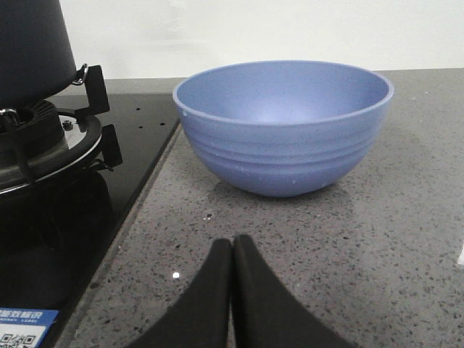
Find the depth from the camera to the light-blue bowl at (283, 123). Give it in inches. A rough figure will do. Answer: 8 in.
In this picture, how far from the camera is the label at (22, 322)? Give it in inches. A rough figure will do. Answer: 7 in.
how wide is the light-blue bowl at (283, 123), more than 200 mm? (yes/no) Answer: No.
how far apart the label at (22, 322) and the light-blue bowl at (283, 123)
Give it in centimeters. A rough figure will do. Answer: 16 cm.
